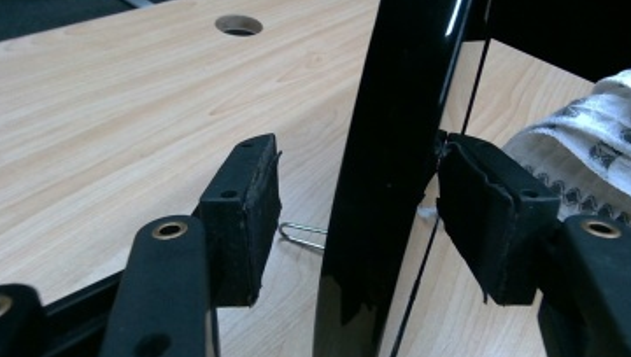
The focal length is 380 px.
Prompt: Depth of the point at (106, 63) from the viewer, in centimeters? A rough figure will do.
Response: 33 centimeters

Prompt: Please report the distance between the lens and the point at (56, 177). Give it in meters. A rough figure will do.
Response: 0.24 meters

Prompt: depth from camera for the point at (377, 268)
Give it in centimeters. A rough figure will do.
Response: 7 centimeters

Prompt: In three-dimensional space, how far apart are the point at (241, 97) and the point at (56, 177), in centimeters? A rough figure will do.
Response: 14 centimeters

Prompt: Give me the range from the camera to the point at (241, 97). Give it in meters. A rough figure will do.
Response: 0.32 meters

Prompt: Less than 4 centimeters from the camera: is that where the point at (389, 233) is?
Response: no

